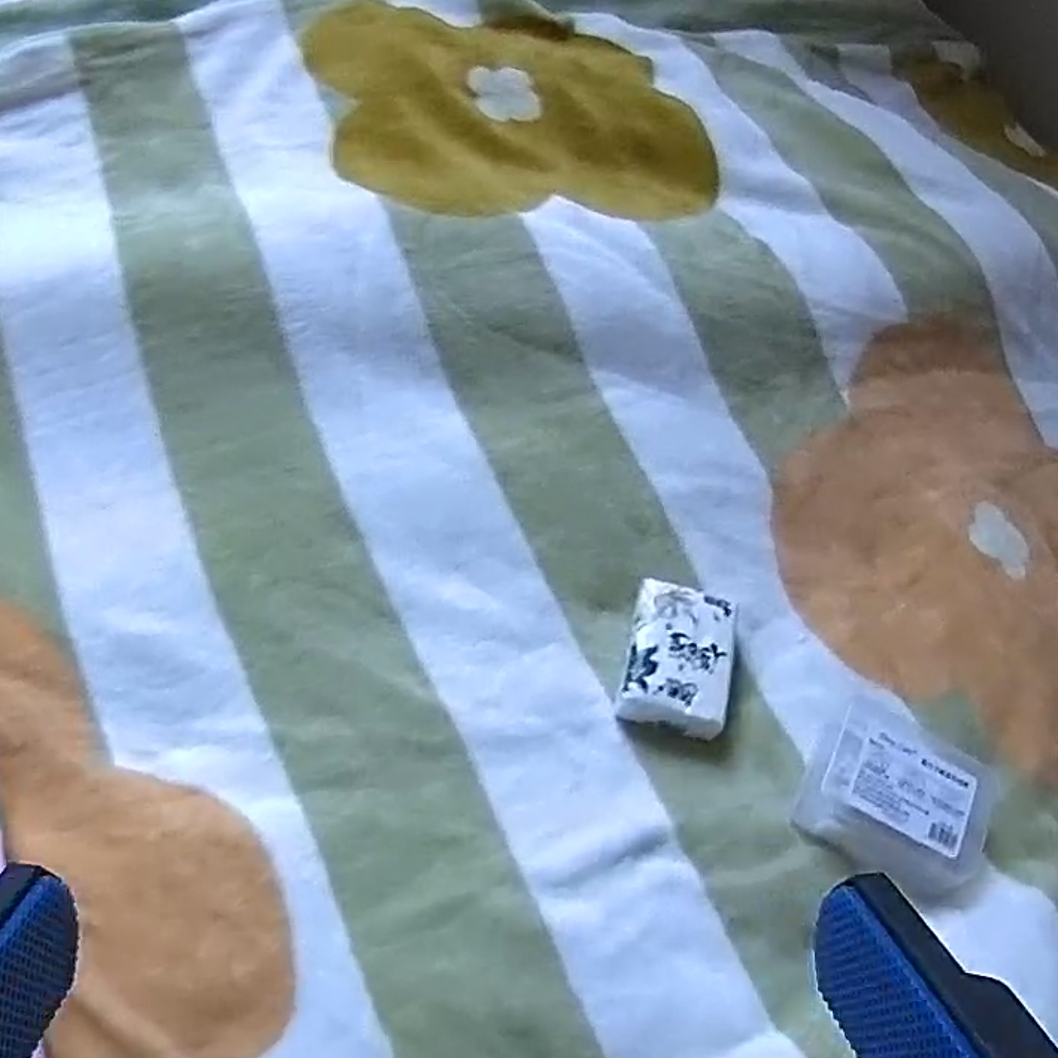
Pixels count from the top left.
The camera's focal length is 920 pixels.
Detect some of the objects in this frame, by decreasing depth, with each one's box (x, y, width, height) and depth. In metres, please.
white patterned small box: [615, 579, 121, 160], 0.385 m
clear plastic case: [792, 694, 206, 204], 0.354 m

